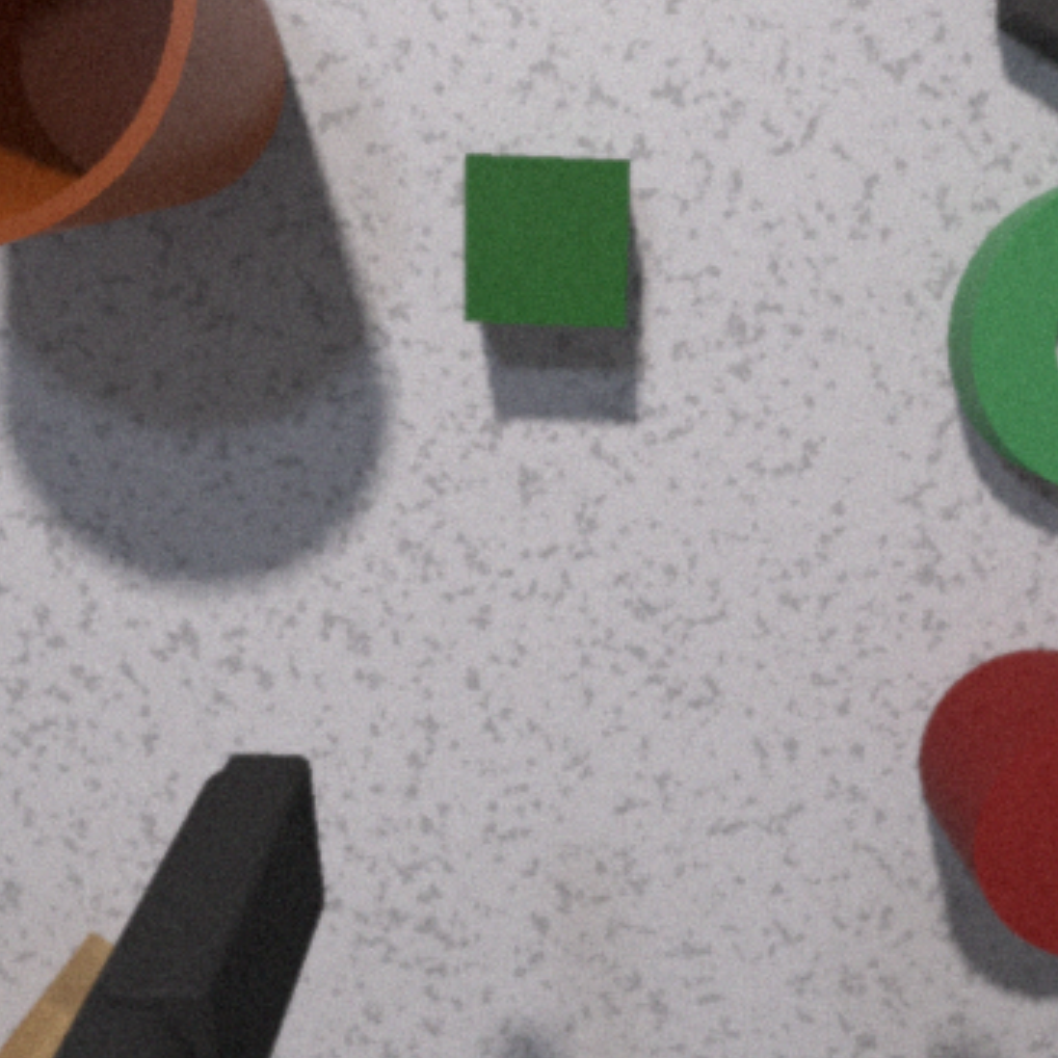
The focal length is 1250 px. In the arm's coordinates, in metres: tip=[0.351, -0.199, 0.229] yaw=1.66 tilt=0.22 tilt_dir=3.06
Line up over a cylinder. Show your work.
Cylinder: pixel (1053, 793)
Spot straight below the gripper: (655, 530)
Error right in the picture: about 0.080 m
Error up in the picture: about -0.044 m
Picture right, in the arm's axes = (cos(yaw), sin(yaw)) = (cos(1.66), sin(1.66)) = (-0.089, 0.996)
Picture up, in the arm's axes = (-sin(yaw), cos(yaw)) = (-0.996, -0.089)
Move = error right * picture right + error up * picture up = 0.080 * (-0.089, 0.996) + (-0.044) * (-0.996, -0.089) = (0.037, 0.084) m
Target = tip + move = (0.351, -0.199) + (0.037, 0.084) = (0.388, -0.115) m
Distance to move = sqrt(0.037^2 + 0.084^2) = 0.092 m
Already lined up (within 0.02 m)? 0.092 >= 0.02, so no
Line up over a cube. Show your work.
Cube: pixel (544, 241)
Spot straight below the gripper: (655, 530)
Error right in the picture: about -0.024 m
Error up in the picture: about 0.064 m
Picture right, in the arm's axes = (cos(yaw), sin(yaw)) = (cos(1.66), sin(1.66)) = (-0.089, 0.996)
Picture up, in the arm's axes = (-sin(yaw), cos(yaw)) = (-0.996, -0.089)
Move = error right * picture right + error up * picture up = -0.024 * (-0.089, 0.996) + 0.064 * (-0.996, -0.089) = (-0.062, -0.030) m
Target = tip + move = (0.351, -0.199) + (-0.062, -0.030) = (0.289, -0.229) m
Distance to move = sqrt((-0.062)^2 + (-0.030)^2) = 0.069 m
Already lined up (within 0.02 m)? 0.069 >= 0.02, so no
